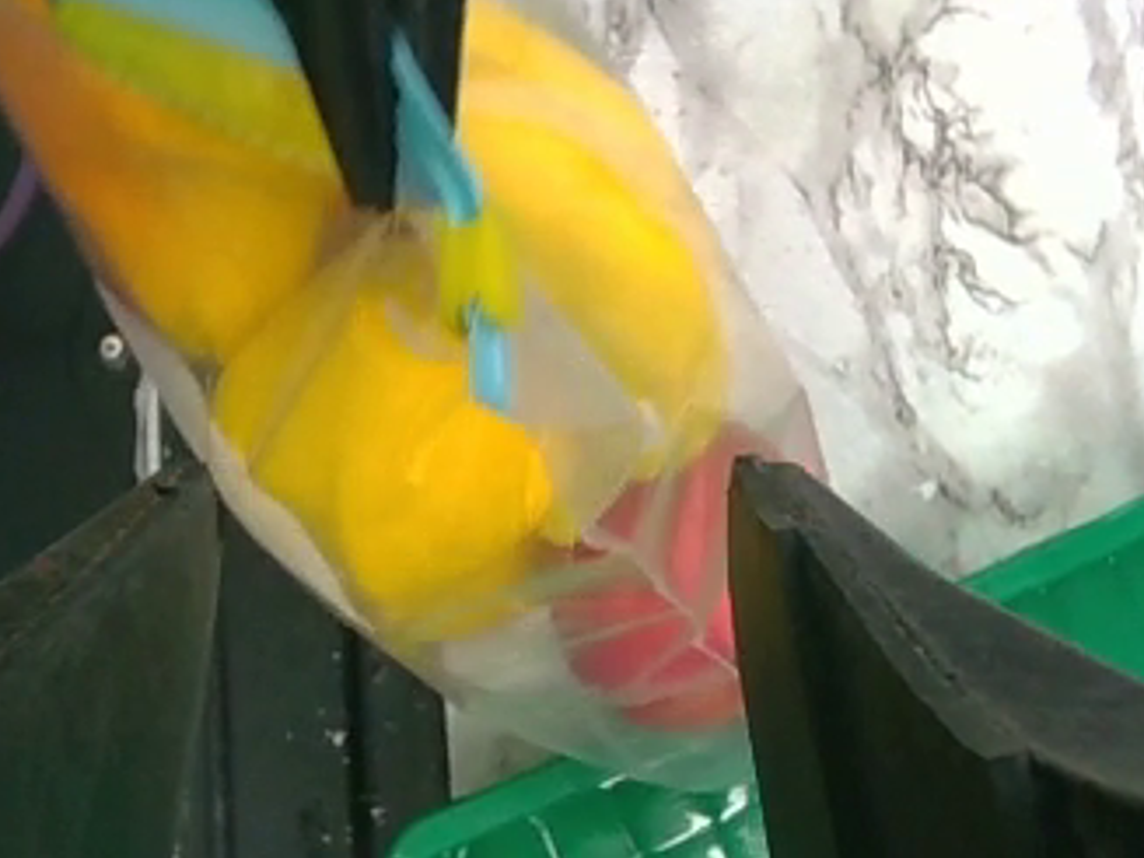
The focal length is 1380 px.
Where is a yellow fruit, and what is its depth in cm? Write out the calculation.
Position in the image: (351, 411)
Edge pixels: (292, 301), (520, 612)
Apparent span = sqrt((520 - 292)**2 + (612 - 301)**2) = 386 px
Real span ~ 7.3 cm
Depth = focal length * real span / apparent span = 1380 * 7.3 / 386 = 26.1 cm
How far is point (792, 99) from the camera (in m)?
0.521
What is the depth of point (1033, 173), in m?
0.519
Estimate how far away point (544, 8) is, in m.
0.524
